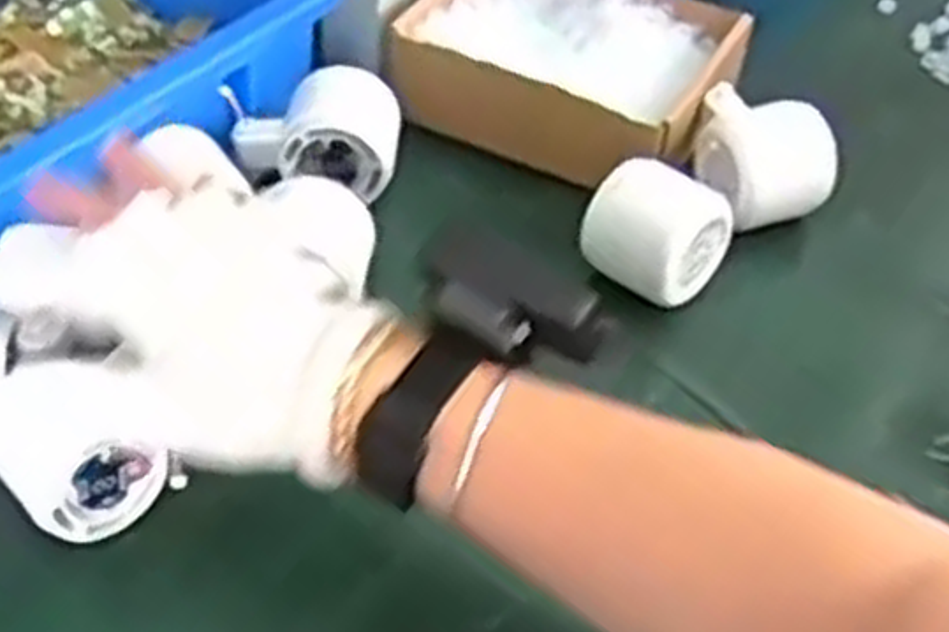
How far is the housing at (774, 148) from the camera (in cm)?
66.0
